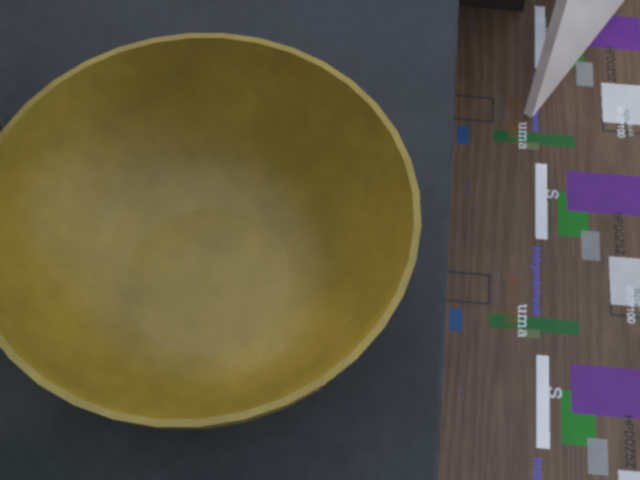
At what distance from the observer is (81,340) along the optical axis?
1.467 feet

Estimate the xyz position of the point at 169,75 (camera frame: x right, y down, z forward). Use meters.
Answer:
(-0.070, -0.077, 0.478)

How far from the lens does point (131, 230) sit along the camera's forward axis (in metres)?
0.488

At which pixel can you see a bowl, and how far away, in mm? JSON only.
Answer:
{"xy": [200, 230], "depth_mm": 490}

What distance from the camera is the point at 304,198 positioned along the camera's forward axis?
1.600ft

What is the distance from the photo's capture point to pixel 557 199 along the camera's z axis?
145.6 centimetres

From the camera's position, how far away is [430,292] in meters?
0.478

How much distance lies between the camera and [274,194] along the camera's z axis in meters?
0.495

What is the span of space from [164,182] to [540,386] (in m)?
0.923

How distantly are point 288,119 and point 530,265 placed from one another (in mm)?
974

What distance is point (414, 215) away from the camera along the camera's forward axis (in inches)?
16.56

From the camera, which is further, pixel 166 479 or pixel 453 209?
pixel 453 209

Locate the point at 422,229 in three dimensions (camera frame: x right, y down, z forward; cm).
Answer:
(4.9, -0.5, 49.5)

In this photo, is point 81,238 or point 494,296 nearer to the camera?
point 81,238

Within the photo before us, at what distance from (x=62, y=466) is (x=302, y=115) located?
0.623 ft

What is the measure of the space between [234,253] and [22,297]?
100mm

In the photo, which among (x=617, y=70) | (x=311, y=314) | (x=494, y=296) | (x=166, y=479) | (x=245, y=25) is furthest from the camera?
(x=617, y=70)

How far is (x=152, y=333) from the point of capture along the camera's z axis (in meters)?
0.464
